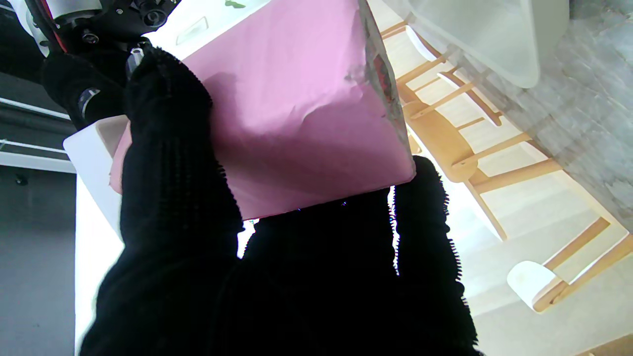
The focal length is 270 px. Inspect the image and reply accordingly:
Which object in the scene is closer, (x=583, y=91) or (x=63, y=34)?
(x=63, y=34)

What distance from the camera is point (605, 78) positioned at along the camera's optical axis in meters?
0.20

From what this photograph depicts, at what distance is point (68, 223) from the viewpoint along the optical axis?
2.31m

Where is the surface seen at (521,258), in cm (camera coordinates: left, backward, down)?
(-26.1, -32.9, 9.5)

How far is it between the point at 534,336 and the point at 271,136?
38.1 centimetres

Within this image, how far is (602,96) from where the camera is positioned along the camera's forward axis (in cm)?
21.1

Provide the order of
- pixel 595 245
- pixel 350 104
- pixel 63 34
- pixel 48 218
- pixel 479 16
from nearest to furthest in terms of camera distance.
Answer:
pixel 350 104 → pixel 63 34 → pixel 479 16 → pixel 595 245 → pixel 48 218

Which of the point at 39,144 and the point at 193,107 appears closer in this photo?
the point at 193,107

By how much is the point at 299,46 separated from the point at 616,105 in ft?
0.89

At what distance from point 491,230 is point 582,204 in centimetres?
11.0

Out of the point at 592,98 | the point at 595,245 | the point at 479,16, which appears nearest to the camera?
the point at 592,98

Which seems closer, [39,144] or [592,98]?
[592,98]

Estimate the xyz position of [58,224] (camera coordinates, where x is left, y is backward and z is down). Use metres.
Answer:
(2.117, -2.250, 0.358)

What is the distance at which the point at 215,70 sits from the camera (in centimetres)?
10.2

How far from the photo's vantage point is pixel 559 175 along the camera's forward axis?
35.6cm

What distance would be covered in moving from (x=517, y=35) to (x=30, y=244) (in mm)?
3010

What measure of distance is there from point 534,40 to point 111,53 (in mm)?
287

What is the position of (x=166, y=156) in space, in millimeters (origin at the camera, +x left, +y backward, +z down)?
(36, -68, -6)

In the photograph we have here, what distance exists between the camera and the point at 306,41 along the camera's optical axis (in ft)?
0.27

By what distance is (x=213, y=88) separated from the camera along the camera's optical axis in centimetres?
9.9

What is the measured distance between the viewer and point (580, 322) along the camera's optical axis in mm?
285

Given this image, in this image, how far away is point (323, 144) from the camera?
0.08m

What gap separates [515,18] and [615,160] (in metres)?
0.17
